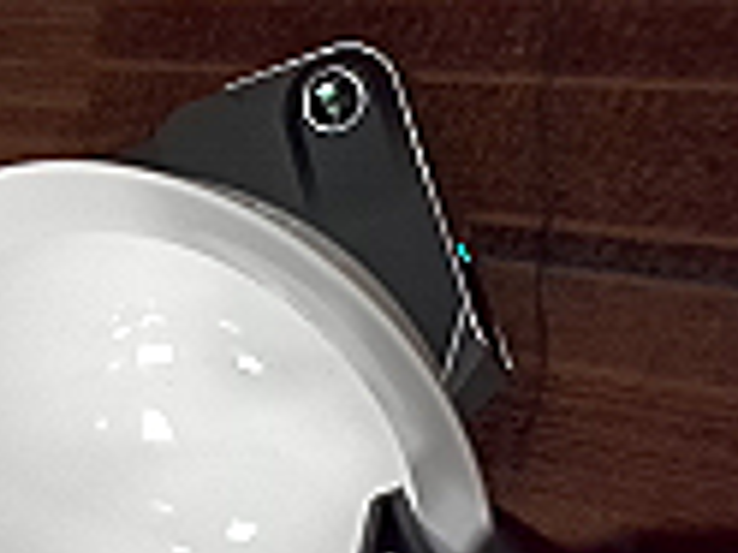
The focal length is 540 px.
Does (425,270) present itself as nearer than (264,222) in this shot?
No

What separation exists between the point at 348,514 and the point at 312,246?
0.08 metres

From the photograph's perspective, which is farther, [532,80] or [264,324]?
[532,80]

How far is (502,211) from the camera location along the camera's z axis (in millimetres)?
703

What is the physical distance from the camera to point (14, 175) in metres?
0.14

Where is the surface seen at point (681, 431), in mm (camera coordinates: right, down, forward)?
(379, 189, 665)

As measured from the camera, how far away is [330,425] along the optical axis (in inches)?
5.95

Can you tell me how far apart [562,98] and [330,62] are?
1.183ft

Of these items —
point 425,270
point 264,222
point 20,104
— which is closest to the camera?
point 264,222

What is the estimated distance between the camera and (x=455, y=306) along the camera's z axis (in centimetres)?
42.1

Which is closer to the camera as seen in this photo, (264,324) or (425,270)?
(264,324)

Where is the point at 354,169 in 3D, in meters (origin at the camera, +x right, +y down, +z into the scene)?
(-0.013, -0.089, 0.448)

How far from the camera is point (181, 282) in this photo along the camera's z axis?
0.15m

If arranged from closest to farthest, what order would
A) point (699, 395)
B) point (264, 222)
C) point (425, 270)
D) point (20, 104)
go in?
point (264, 222) < point (425, 270) < point (699, 395) < point (20, 104)

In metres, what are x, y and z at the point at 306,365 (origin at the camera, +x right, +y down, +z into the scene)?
(-0.018, 0.025, 0.150)

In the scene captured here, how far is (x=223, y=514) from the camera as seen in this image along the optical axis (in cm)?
15.5

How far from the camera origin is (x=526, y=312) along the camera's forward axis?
0.70 m

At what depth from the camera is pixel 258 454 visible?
154 mm

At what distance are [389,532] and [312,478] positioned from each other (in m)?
0.04

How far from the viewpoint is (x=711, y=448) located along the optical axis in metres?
0.66

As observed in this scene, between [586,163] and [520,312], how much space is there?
20.4 centimetres

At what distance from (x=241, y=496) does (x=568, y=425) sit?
620mm

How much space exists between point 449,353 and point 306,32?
1.828 ft
